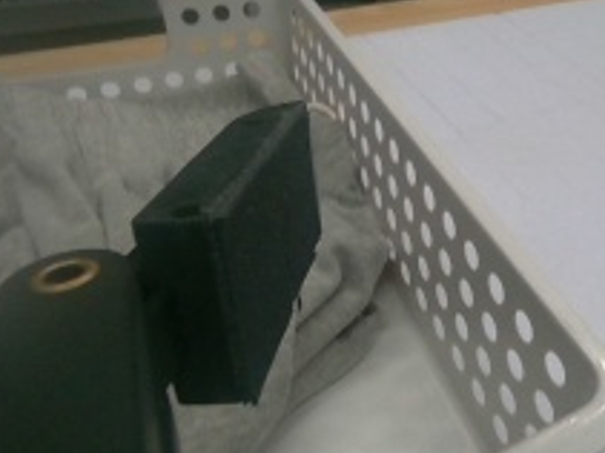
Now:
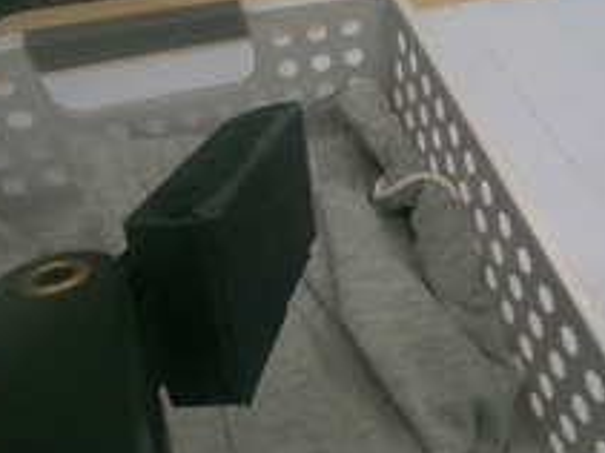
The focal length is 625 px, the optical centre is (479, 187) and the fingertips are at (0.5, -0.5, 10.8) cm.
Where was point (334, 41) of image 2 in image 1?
[237, 21]
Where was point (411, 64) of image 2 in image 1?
[308, 39]
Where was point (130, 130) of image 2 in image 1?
[53, 96]
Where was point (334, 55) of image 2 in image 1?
[238, 34]
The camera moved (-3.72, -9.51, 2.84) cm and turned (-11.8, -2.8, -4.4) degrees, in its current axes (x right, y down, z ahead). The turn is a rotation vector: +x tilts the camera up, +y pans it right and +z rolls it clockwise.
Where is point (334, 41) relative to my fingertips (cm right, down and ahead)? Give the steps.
Same point in image 1: (237, 21)
Lens distortion: small
Corrected for the turn = (237, 21) rotated by (11.8, 2.8, 4.4) degrees = (272, -141)
Parallax in y = -141 - 41 = -182 px
Pixels from centre = -141 - 187 = -328 px
Depth = (focal length * move down - pixels from centre * move ahead) / parallax = (625 * (-9.51) - (-328) * 2.84) / (-182) = (-5943.75 - (-931.52)) / (-182) = -5012.23 / (-182) = 27.5 cm
Right of the camera = (x - centre x) * depth / focal length = (334 - 479) * 27.5 / 625 = -6.4 cm
Down from the camera = (y - centre y) * depth / focal length = (41 - 187) * 27.5 / 625 = -6.4 cm
From the fingertips = (right, down, depth) - fingertips = (-6.4, -6.4, 27.5) - (0.5, -0.5, 10.8) = (-6.9, -5.9, 16.7) cm
Between the fingers? no
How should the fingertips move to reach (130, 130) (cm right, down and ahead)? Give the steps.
Same point in image 1: (53, 96)
Lens distortion: small
Corrected for the turn = (53, 96) rotated by (11.8, 2.8, 4.4) degrees = (87, -69)
Parallax in y = -69 - 130 = -199 px
Pixels from centre = -69 - 187 = -256 px
Depth = (focal length * move down - pixels from centre * move ahead) / parallax = (625 * (-9.51) - (-256) * 2.84) / (-199) = (-5943.75 - (-727.04)) / (-199) = -5216.71 / (-199) = 26.2 cm
Right of the camera: about -14.8 cm
Down from the camera: about -2.4 cm
From the fingertips = (right, down, depth) - fingertips = (-14.8, -2.4, 26.2) - (0.5, -0.5, 10.8) = (-15.3, -1.9, 15.4) cm
Between the fingers? no
